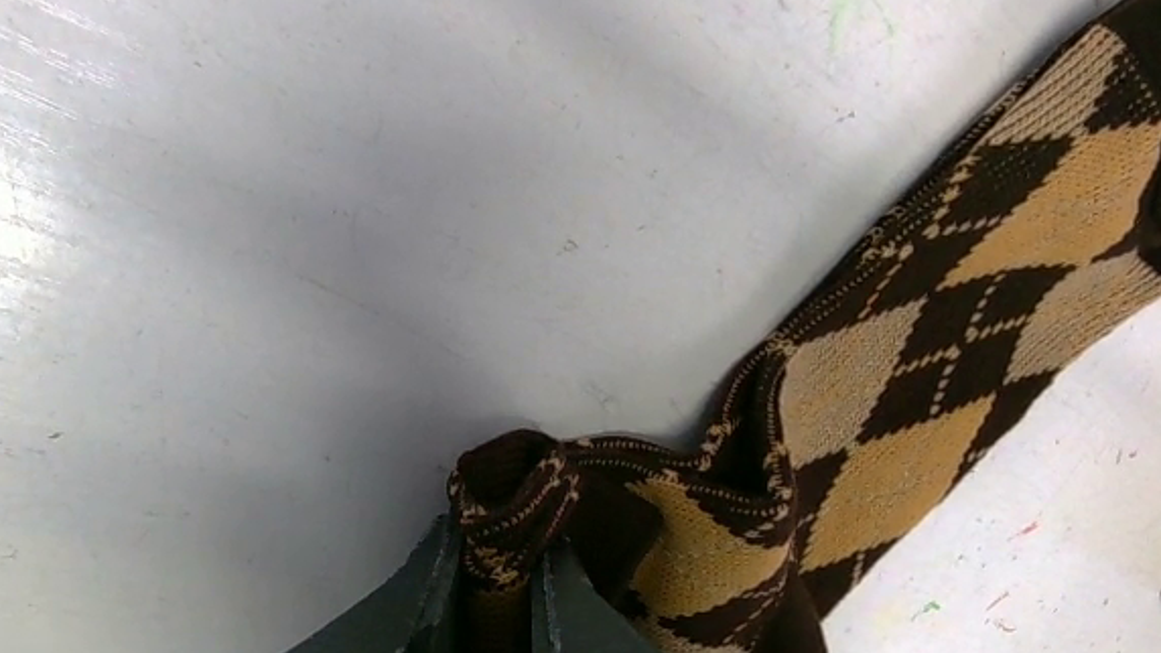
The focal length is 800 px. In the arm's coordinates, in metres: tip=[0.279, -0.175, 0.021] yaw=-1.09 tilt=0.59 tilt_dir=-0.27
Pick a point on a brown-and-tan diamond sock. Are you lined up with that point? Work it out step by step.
Brown-and-tan diamond sock: at (1042, 230)
Where the gripper would land: (495, 524)
Error right in the picture: about 0.125 m
Error up in the picture: about 0.049 m
Picture right, in the arm's axes = (cos(yaw), sin(yaw)) = (cos(-1.09), sin(-1.09)) = (0.462, -0.887)
Picture up, in the arm's axes = (-sin(yaw), cos(yaw)) = (0.887, 0.462)
Move = error right * picture right + error up * picture up = 0.125 * (0.462, -0.887) + 0.049 * (0.887, 0.462) = (0.101, -0.088) m
Goal = tip + move = (0.279, -0.175) + (0.101, -0.088) = (0.380, -0.263) m
Distance to move = sqrt(0.101^2 + (-0.088)^2) = 0.134 m
Lined up (within 0.02 m)? 0.134 >= 0.02, so no
